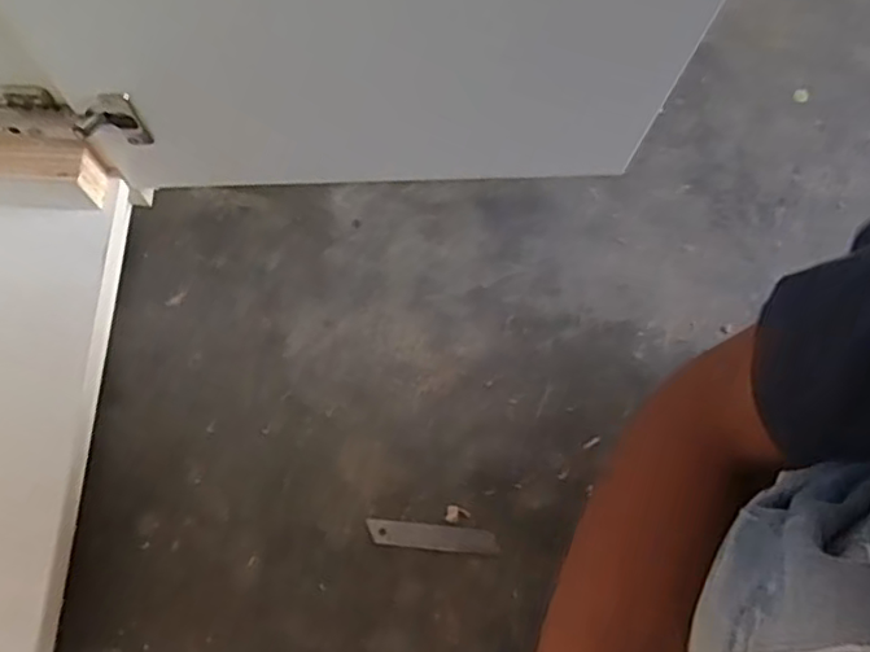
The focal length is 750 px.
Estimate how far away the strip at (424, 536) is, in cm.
59.6
